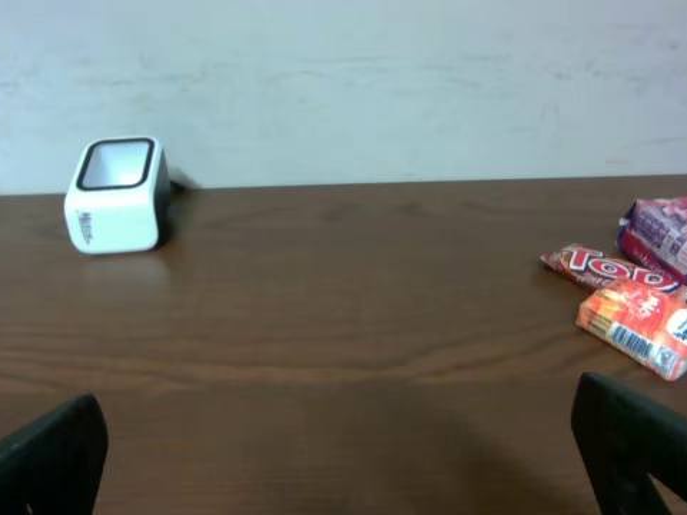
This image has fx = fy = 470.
[INFO] the pale wall seen at [445, 72] depth value: 54.5 centimeters
[INFO] pixel [113, 32] depth value: 49.8 centimeters
[INFO] pixel [414, 193] depth value: 59.1 centimeters
[INFO] pixel [558, 30] depth value: 52.8 centimeters
